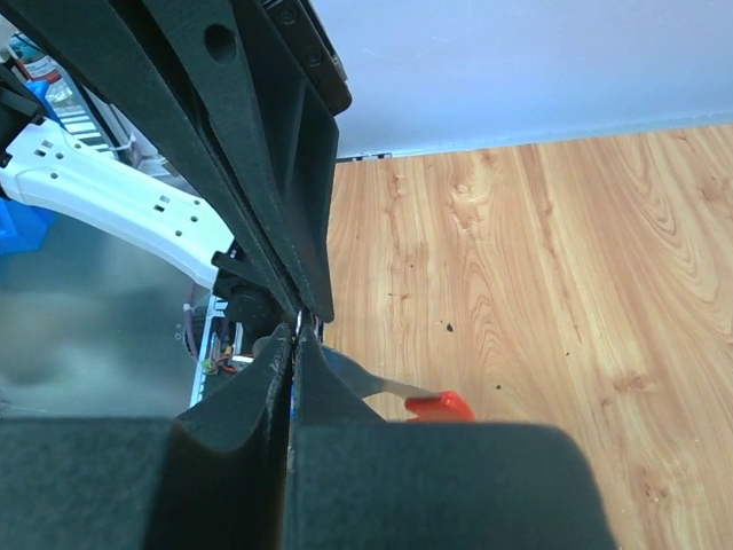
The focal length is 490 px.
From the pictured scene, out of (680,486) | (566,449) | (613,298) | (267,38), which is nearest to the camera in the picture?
(566,449)

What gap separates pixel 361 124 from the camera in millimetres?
690

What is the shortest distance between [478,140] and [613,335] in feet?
1.097

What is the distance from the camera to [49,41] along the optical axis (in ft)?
0.382

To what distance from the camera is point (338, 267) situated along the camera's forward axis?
567mm

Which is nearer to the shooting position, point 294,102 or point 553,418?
point 294,102

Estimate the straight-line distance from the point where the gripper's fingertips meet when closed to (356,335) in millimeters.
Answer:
372

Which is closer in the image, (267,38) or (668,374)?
(267,38)

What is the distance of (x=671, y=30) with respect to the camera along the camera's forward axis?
596 mm

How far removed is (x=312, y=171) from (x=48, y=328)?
1.750 ft

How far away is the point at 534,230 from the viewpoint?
0.571m

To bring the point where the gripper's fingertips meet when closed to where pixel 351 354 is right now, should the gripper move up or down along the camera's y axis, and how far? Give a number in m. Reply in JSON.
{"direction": "down", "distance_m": 0.062}

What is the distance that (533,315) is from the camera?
51.3 centimetres

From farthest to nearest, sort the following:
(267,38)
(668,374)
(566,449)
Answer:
(668,374), (267,38), (566,449)

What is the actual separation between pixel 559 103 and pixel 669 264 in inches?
10.23

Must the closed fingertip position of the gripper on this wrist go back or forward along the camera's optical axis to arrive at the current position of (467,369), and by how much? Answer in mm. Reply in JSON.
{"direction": "forward", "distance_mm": 338}

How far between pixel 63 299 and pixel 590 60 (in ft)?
2.325

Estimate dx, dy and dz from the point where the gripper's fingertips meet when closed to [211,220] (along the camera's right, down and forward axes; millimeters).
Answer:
(-111, -65, 260)

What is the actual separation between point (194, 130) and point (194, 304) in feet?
1.495

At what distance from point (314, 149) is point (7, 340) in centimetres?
56.9

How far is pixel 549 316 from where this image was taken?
0.510 metres

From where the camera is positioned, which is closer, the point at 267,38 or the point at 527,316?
the point at 267,38

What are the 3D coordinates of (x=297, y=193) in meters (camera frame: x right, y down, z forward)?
(-0.022, -0.026, 0.155)

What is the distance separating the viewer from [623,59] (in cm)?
62.3

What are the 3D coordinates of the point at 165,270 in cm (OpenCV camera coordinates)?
(-24.8, -0.5, 58.3)

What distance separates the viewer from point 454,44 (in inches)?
23.54

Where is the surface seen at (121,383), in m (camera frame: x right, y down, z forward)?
(-0.262, 0.116, 0.503)
